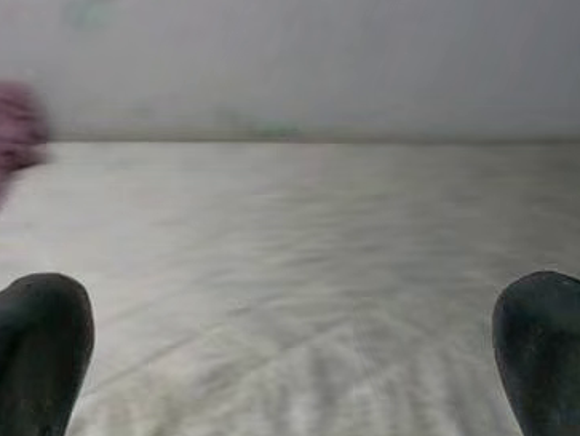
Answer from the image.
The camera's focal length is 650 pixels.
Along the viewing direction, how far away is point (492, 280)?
about 91 centimeters
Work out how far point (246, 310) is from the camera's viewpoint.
about 83 centimeters
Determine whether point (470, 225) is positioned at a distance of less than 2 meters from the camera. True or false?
true
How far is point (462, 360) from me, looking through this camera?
about 75 centimeters
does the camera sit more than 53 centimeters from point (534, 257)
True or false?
true
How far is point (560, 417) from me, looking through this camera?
about 8 centimeters
